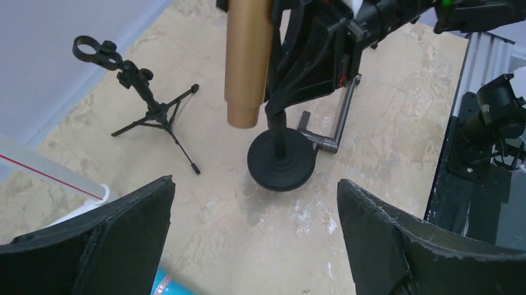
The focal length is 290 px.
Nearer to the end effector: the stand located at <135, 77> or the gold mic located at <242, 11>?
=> gold mic
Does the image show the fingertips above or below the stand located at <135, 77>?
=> below
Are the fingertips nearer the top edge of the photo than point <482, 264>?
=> yes
